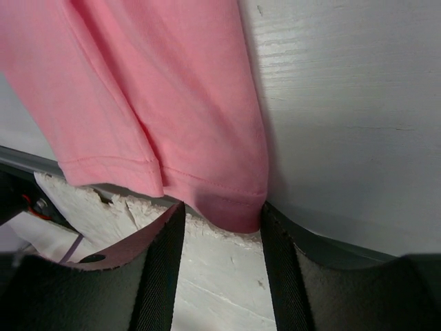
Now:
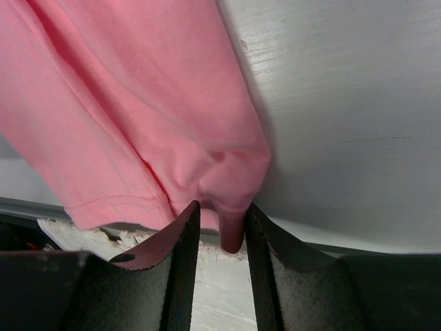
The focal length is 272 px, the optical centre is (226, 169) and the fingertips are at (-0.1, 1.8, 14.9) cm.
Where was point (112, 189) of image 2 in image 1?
[106, 150]
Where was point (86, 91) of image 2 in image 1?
[92, 43]
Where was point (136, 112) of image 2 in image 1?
[139, 73]
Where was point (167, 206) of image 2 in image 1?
[158, 171]
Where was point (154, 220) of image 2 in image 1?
[143, 184]
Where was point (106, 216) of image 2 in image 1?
[97, 176]
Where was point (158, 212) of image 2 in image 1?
[148, 177]
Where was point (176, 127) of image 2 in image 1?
[178, 95]
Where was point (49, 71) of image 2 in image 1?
[58, 17]
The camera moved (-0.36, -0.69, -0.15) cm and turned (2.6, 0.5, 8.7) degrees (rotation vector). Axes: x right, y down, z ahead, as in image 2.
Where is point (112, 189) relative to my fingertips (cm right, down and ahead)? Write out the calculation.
Same point in image 1: (106, 150)
Lens distortion: small
Without the rotation = (106, 150) rotated by (-2.6, -0.5, -8.7) degrees = (103, 181)
Shift in x = 103 − 112 = -9 px, too small to triangulate
Depth ≈ 19.0 cm
Right of the camera = (x − centre x) × depth ÷ focal length = (112 − 226) × 19.0 ÷ 272 = -8.0 cm
Down from the camera = (y − centre y) × depth ÷ focal length = (189 − 169) × 19.0 ÷ 272 = 1.4 cm
From the fingertips = (right, down, depth) − fingertips = (-8.0, 1.4, 19.0) − (-0.1, 1.8, 14.9) = (-7.9, -0.4, 4.1) cm
Would closing now pinch that exact spot? no
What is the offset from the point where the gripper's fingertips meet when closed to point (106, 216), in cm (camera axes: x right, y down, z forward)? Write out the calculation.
Same point in image 1: (97, 176)
Lens distortion: small
Without the rotation = (97, 176) rotated by (-2.6, -0.5, -8.7) degrees = (97, 208)
Shift in x = 97 − 106 = -9 px, too small to triangulate
Depth ≈ 21.3 cm
Right of the camera = (x − centre x) × depth ÷ focal length = (106 − 226) × 21.3 ÷ 272 = -9.4 cm
Down from the camera = (y − centre y) × depth ÷ focal length = (216 − 169) × 21.3 ÷ 272 = 3.7 cm
From the fingertips = (right, down, depth) − fingertips = (-9.4, 3.7, 21.3) − (-0.1, 1.8, 14.9) = (-9.3, 1.9, 6.4) cm
Would closing now pinch that exact spot? no
